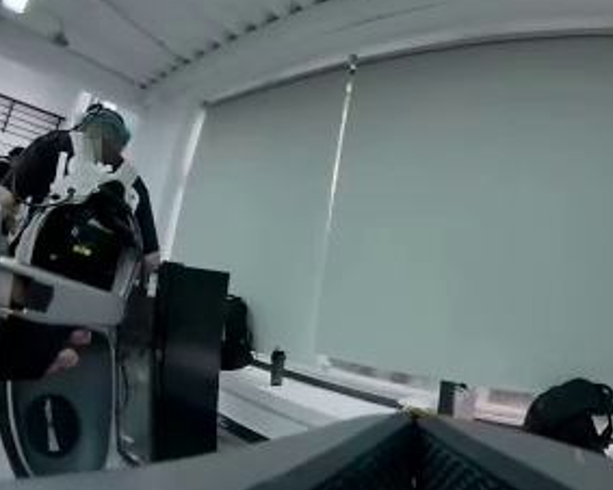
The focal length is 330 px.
Quick one: depth of point (198, 380) in m? A rough figure will do.
Answer:
Point (198, 380) sits about 1.6 m away.
Checking: how far is point (406, 334) from my camera right now in m? A rough figure will do.
Answer:
The camera is 1.6 m from point (406, 334).
Tell me how far into the scene point (176, 98) sits, measured from the camera. Answer in m. A rough figure will do.
Answer:
Looks like 3.3 m.
